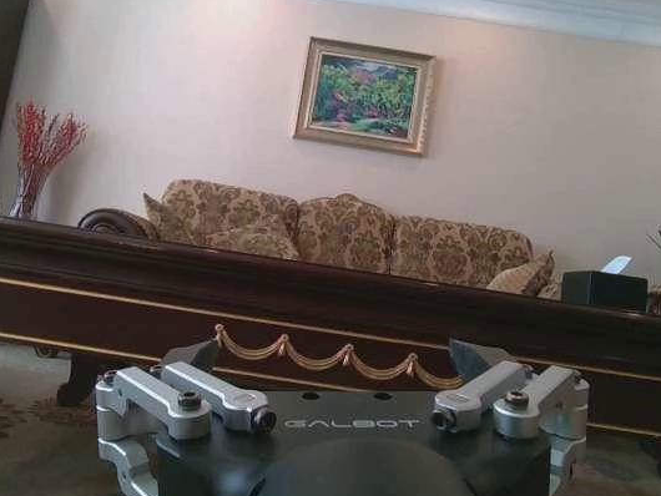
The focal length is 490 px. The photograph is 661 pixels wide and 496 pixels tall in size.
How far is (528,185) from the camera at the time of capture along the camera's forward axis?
3.034 m

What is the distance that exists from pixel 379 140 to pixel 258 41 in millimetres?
991

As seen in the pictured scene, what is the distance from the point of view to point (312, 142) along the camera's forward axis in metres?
3.005

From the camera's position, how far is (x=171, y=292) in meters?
0.821

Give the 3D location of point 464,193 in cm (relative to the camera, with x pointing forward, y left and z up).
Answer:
(301.6, -81.8, 33.3)

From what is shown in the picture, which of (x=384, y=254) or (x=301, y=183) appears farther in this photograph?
(x=301, y=183)

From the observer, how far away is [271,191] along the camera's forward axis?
2971 mm

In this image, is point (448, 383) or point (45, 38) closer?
point (448, 383)

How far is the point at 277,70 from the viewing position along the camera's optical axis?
303.0cm

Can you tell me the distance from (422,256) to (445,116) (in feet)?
3.233

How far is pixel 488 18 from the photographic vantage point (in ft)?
10.213

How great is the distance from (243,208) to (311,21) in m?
1.347

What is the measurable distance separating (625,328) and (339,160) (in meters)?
2.319

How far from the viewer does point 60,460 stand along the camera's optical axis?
108.6 cm

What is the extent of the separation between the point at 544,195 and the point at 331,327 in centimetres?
260.0

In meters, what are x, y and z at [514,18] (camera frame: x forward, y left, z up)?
(3.118, -1.174, 1.472)

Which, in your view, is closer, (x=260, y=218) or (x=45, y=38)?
(x=260, y=218)

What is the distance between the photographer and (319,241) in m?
2.637

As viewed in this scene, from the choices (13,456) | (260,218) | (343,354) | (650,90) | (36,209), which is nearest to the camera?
(343,354)

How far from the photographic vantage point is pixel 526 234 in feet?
9.863

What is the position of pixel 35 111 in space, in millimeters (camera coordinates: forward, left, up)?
(2691, 1683, 780)

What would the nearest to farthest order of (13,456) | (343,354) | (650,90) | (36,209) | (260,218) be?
(343,354) < (13,456) < (260,218) < (36,209) < (650,90)

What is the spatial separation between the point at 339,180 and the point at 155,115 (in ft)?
3.992
